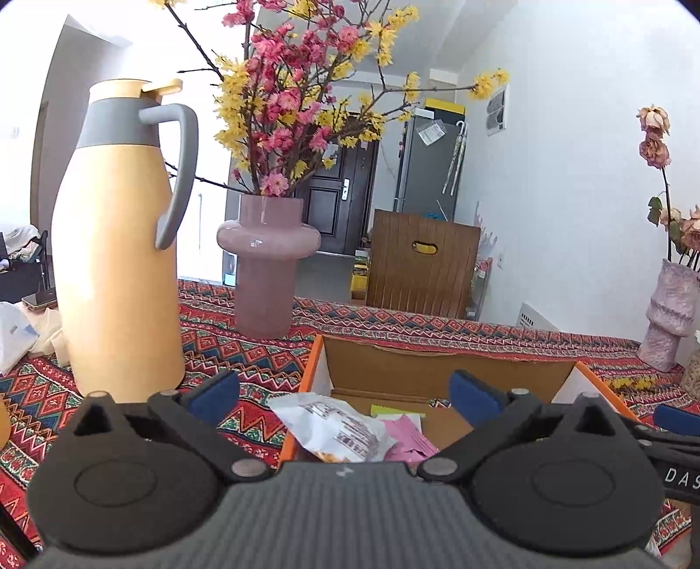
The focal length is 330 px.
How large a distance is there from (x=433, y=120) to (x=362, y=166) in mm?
1944

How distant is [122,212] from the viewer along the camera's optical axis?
21.6 centimetres

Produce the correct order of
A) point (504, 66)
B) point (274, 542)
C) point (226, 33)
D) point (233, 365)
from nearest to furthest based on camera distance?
point (274, 542)
point (233, 365)
point (504, 66)
point (226, 33)

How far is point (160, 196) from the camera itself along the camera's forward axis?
0.242 m

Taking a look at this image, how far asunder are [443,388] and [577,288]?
106.2cm

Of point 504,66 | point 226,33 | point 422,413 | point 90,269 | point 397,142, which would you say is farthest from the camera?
point 397,142

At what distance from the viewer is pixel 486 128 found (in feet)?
6.996

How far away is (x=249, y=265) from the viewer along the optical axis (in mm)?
426

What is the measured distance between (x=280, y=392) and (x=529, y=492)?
0.317m

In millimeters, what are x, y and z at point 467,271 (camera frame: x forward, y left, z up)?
(1121, -440, 72)

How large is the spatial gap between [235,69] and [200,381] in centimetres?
32.2

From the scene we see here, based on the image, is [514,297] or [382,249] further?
[514,297]

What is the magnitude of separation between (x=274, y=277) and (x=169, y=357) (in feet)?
0.617

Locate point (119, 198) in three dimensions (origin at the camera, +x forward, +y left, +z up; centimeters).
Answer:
(21.2, 18.4, 7.6)

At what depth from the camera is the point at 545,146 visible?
4.245 feet

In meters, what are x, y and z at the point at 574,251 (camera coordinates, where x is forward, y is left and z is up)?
(1.075, -0.921, 0.162)

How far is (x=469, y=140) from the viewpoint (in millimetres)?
2563

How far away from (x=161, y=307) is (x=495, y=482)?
29.7cm

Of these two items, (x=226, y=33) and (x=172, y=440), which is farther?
(x=226, y=33)

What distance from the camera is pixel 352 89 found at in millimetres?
3859

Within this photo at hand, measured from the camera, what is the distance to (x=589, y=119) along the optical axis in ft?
3.005

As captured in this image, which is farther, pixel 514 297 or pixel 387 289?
pixel 514 297

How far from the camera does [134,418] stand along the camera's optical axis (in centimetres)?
7.5
